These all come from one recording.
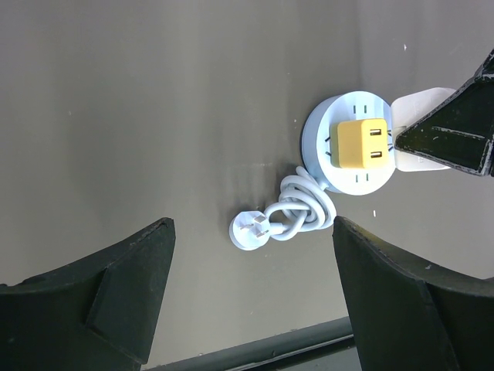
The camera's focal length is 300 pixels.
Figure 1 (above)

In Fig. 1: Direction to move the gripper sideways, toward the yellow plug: right.
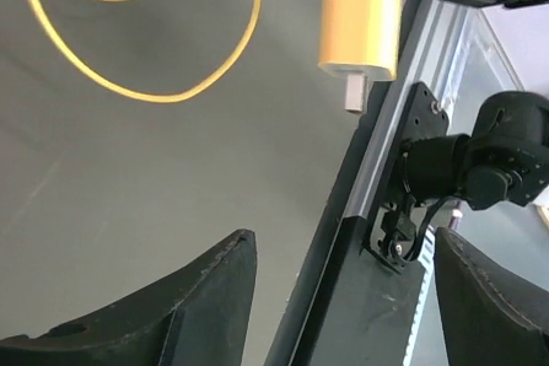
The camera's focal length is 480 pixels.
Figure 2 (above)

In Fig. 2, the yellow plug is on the right.
